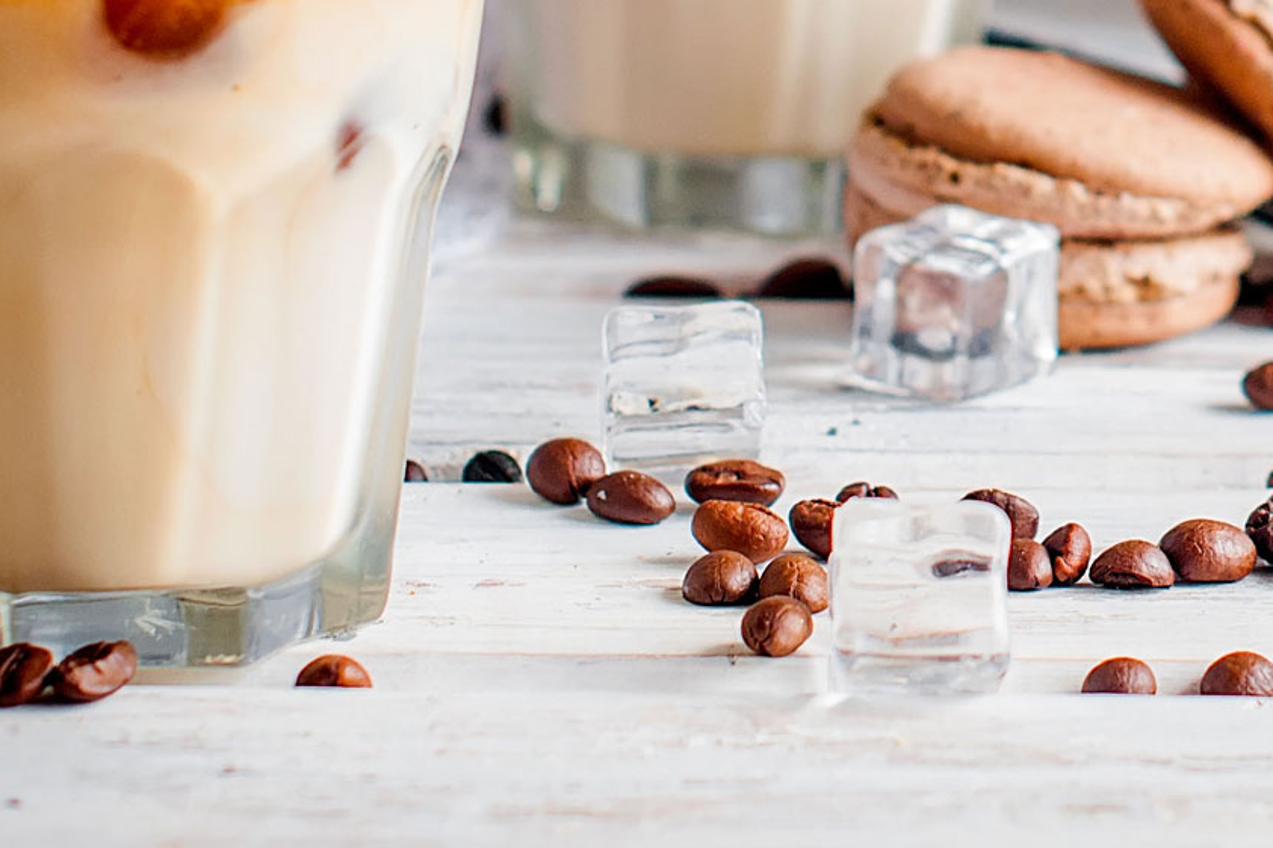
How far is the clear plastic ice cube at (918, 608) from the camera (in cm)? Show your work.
Edge pixels: (920, 502), (920, 694)
Physical size ≈ 2.2 cm
Size in pixels = 694 - 502 = 192 px
Focal length ≈ 6020 px
Depth = focal length × physical size / size in pixels = 6020 × 2.2 / 192 = 69.0 cm
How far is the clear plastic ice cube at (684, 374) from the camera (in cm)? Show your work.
Edge pixels: (686, 302), (686, 463)
Physical size ≈ 2.0 cm
Size in pixels = 463 - 302 = 161 px
Depth = focal length × physical size / size in pixels = 6020 × 2.0 / 161 = 74.8 cm
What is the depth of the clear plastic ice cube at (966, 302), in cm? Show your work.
Edge pixels: (854, 302), (1058, 302)
Physical size ≈ 2.6 cm
Size in pixels = 1058 - 854 = 204 px
Depth = focal length × physical size / size in pixels = 6020 × 2.6 / 204 = 76.7 cm
